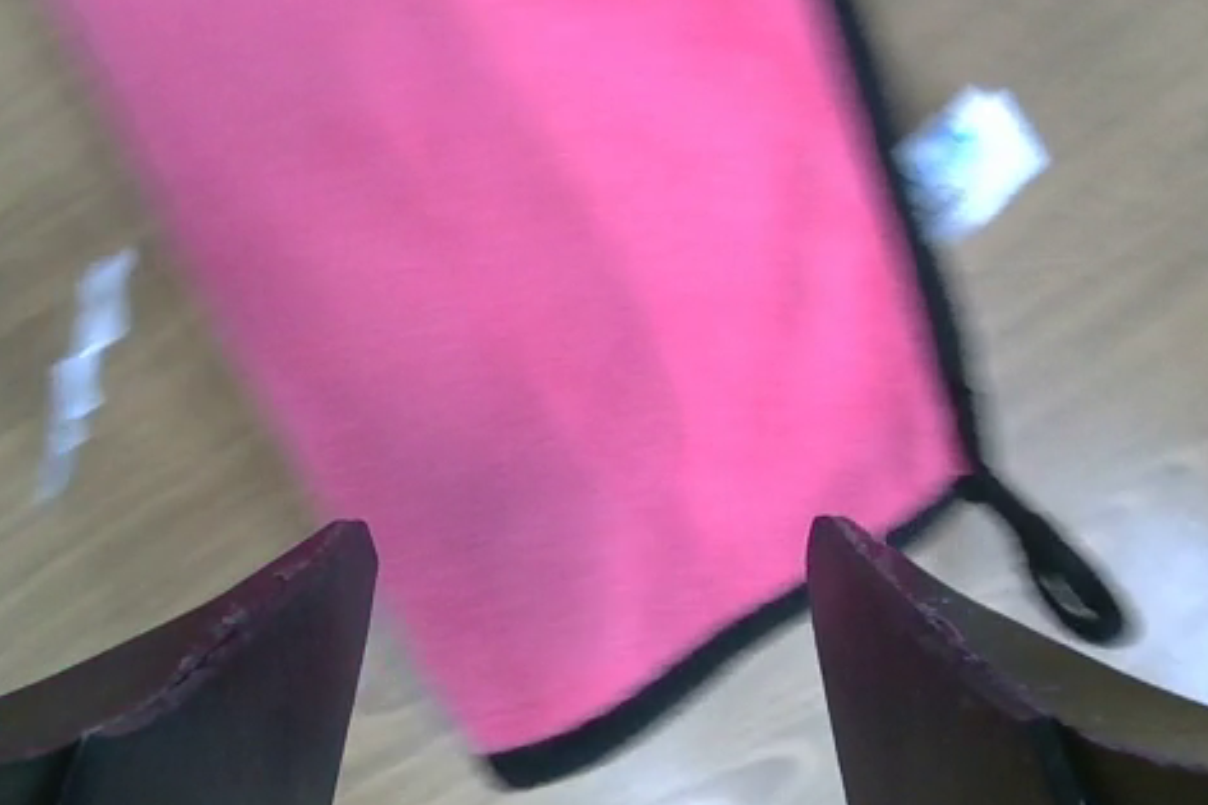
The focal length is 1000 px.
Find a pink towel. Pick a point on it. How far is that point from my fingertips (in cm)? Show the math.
Where the fingertips would meet: at (582, 530), depth ≈ 14.9 cm
Pink towel: at (483, 106), depth ≈ 19.6 cm
Forward = object depth - fingertip depth = 19.6 - 14.9 = 4.7 cm
Right of the fingertips ≈ -2.0 cm
Down from the fingertips ≈ -7.8 cm
Distance = √(forward² + right² + down²) = √(4.7² + (-2.0)² + (-7.8)²) = 9.3 cm
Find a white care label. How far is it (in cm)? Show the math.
Location: (974, 157)
Edges: (916, 206), (1023, 116)
Size in the image = √((1023 - 916)² + (206 - 116)²) = 140 px
True size ≈ 3.3 cm
Distance = focal length · true size / size in the image = 1000 · 3.3 / 140 = 23.6 cm
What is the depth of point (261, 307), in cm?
19.2
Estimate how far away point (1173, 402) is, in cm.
25.2
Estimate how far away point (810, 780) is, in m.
0.244
